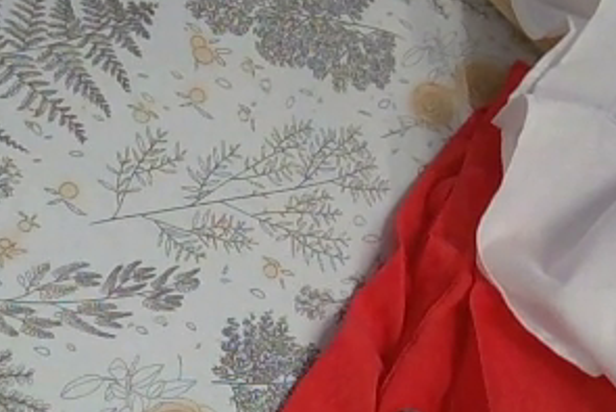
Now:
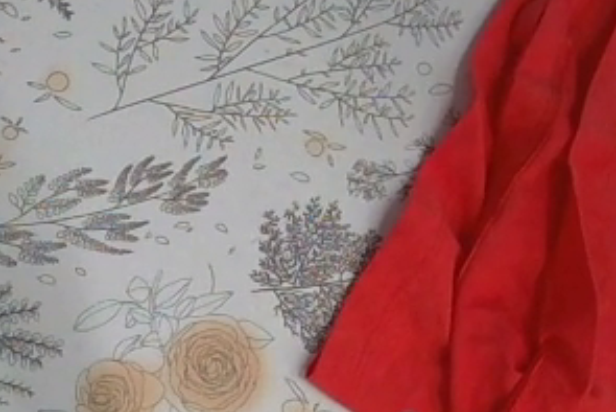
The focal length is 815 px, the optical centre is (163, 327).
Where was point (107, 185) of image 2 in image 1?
[100, 278]
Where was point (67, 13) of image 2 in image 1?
[82, 138]
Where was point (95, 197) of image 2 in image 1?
[89, 287]
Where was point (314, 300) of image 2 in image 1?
[262, 395]
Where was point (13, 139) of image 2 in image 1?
[27, 231]
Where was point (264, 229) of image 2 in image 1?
[225, 331]
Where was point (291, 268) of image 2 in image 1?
[245, 367]
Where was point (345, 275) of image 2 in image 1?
[289, 377]
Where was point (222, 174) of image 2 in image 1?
[195, 282]
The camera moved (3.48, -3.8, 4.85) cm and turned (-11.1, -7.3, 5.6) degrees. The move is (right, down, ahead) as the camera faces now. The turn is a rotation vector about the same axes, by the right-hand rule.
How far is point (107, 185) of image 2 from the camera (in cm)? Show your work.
In image 1: (100, 278)
Lens distortion: small
Corrected for the turn = (100, 278) rotated by (11.1, 7.3, -5.6) degrees = (191, 117)
Shift in x = 191 - 107 = 84 px
Pixels from centre = 191 - 163 = 28 px
Depth = (focal length * move right - pixels from centre * move ahead) / shift = (815 * 3.48 - 28 * 4.85) / 84 = (2836.2 - 135.8) / 84 = 2700.4 / 84 = 32.1 cm
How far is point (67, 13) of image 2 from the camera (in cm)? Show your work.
In image 1: (82, 138)
Lens distortion: small
Corrected for the turn = (82, 138) rotated by (11.1, 7.3, -5.6) degrees = (157, -32)
Shift in x = 157 - 67 = 90 px
Pixels from centre = 157 - 163 = -6 px
Depth = (focal length * move right - pixels from centre * move ahead) / shift = (815 * 3.48 - (-6) * 4.85) / 90 = (2836.2 - (-29.1)) / 90 = 2865.3 / 90 = 31.8 cm
